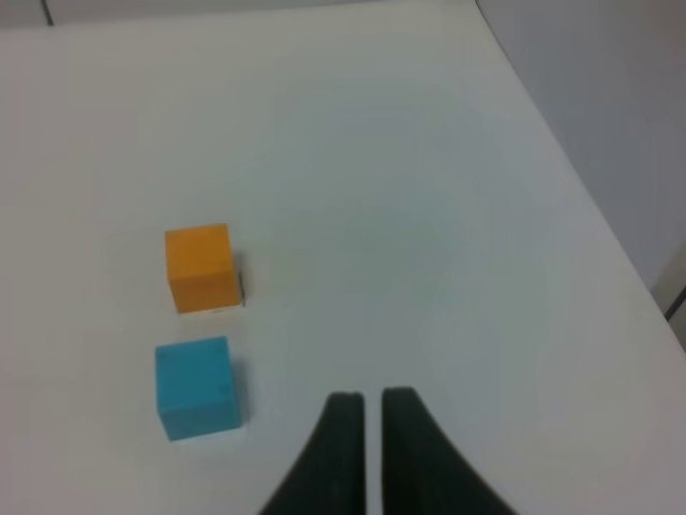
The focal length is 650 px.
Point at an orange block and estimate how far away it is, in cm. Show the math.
Position in the image: (200, 274)
Opposite edges: (194, 227), (207, 309)
Size in pixels = √((207 - 194)² + (309 - 227)²) = 83 px
True size ≈ 5.5 cm
Distance from the camera = focal length × true size / size in pixels = 650 × 5.5 / 83 = 43.1 cm
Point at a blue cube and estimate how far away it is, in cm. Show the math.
Position in the image: (196, 394)
Opposite edges: (187, 343), (202, 434)
Size in pixels = √((202 - 187)² + (434 - 343)²) = 92 px
True size ≈ 5.3 cm
Distance from the camera = focal length × true size / size in pixels = 650 × 5.3 / 92 = 37.4 cm
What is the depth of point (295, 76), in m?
0.613
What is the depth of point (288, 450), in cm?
38.0
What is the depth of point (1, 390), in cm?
39.7
